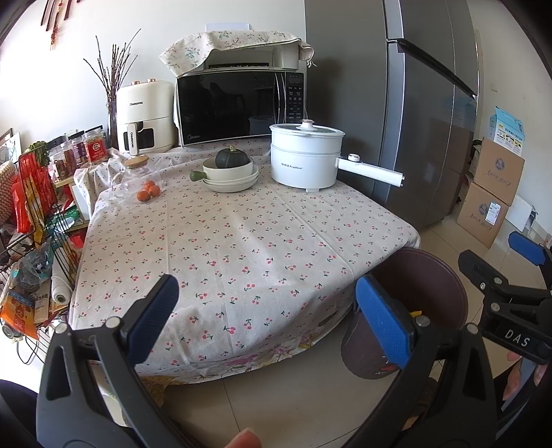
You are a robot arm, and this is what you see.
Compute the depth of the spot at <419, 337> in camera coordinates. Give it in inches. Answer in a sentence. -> Its depth is about 2.1 inches.
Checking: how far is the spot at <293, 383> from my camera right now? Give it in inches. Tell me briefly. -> Somewhere near 16.4 inches.
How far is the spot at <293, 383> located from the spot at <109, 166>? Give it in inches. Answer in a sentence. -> It comes to 36.3 inches.
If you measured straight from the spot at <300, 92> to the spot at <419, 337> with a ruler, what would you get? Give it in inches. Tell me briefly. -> Around 31.4 inches.
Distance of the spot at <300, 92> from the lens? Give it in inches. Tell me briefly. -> Maybe 26.5 inches.
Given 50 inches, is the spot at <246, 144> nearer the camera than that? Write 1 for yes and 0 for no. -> 1
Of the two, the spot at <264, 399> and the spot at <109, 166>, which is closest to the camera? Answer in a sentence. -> It's the spot at <264, 399>.
